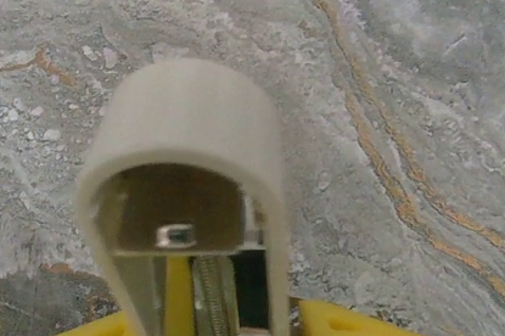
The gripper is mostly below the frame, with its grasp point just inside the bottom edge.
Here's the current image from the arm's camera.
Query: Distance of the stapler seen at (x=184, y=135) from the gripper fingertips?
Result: Around 6 centimetres to the stapler seen at (x=184, y=135).
